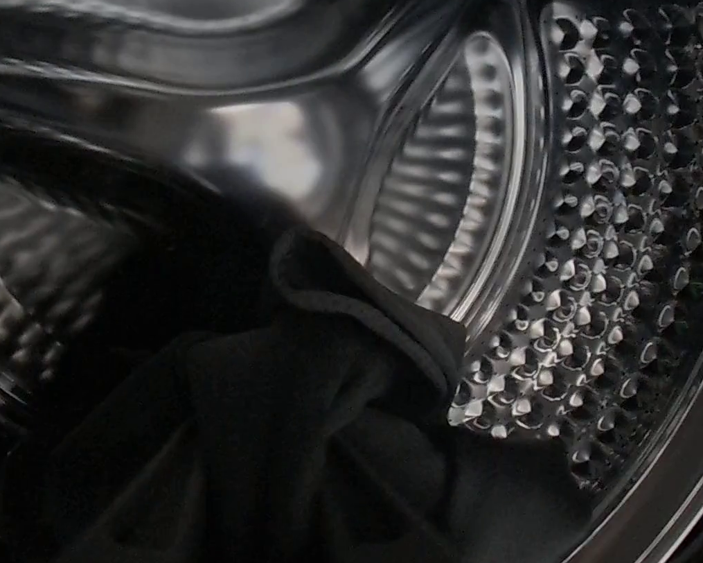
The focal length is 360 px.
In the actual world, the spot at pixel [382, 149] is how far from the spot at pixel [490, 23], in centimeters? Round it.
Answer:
15
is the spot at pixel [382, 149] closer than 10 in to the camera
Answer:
yes
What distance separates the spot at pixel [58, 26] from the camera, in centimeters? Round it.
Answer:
11
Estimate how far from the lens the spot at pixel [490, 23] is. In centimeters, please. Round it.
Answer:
23
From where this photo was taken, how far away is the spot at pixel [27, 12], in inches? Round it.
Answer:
4
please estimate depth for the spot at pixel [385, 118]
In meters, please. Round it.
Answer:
0.19
